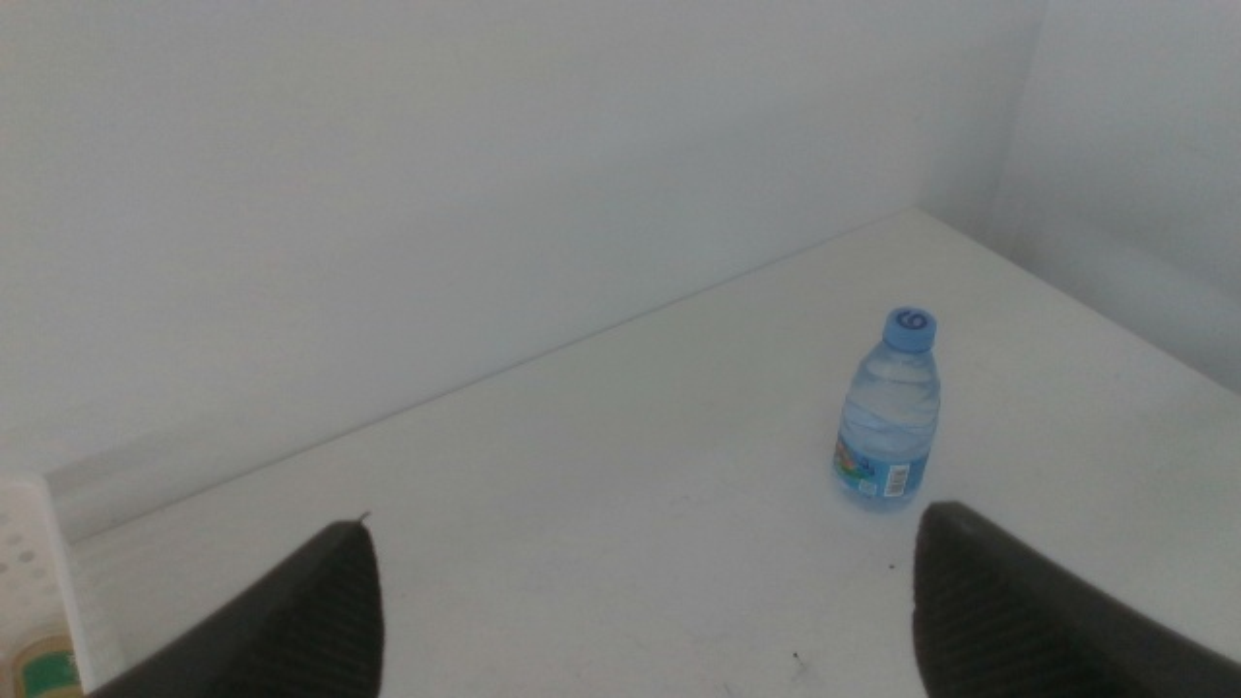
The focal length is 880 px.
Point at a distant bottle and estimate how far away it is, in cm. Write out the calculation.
Pixel: (890, 412)
Endpoints: (847, 393), (940, 413)
Size in pixels = √((940 − 847)² + (413 − 393)²) = 95 px
True size ≈ 6.1 cm
Depth = focal length × true size ÷ size in pixels = 880 × 6.1 ÷ 95 = 56.5 cm
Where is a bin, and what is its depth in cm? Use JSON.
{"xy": [30, 571], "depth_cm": 53.7}
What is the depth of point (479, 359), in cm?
78.1
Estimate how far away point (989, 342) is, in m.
0.759
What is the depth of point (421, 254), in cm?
68.3
